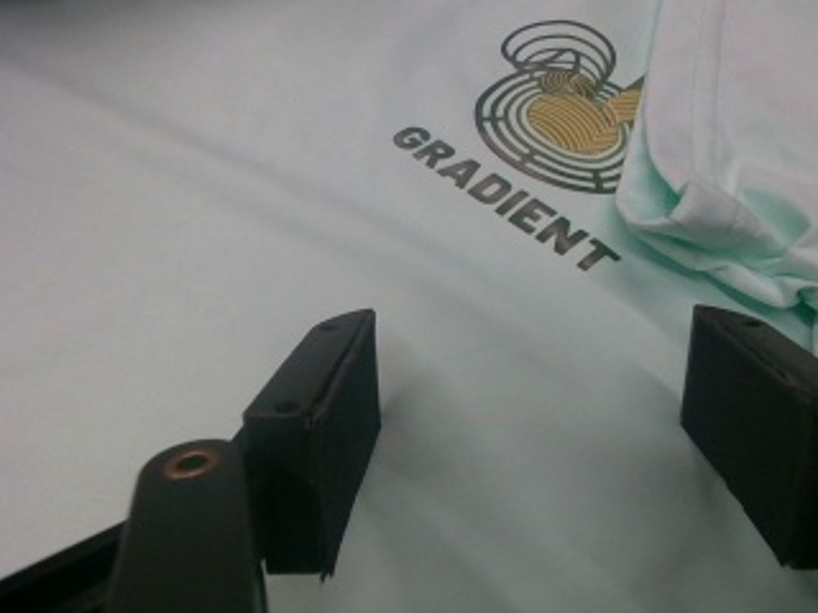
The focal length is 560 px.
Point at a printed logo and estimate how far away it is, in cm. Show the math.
Location: (553, 116)
Edges: (493, 86), (633, 120)
Size in pixels = sqrt((633 - 493)**2 + (120 - 86)**2) = 144 px
True size ~ 4.0 cm
Distance from the camera = focal length * true size / size in pixels = 560 * 4.0 / 144 = 15.6 cm
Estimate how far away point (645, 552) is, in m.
0.09
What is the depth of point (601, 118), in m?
0.15
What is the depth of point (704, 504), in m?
0.10
